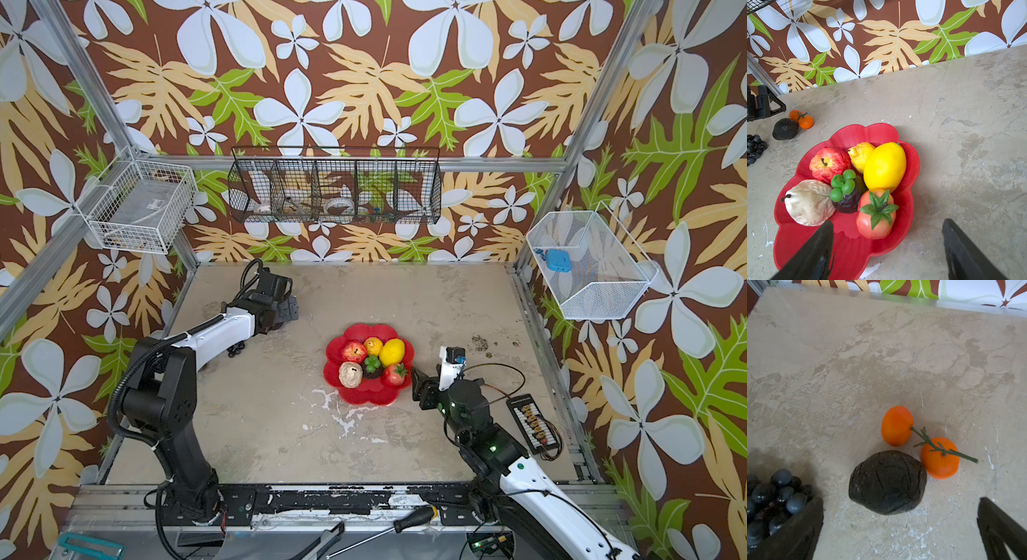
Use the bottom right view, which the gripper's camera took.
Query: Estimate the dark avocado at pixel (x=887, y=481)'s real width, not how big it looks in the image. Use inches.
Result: approx. 2.9 inches
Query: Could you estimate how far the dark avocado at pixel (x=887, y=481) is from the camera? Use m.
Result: approx. 0.136 meters
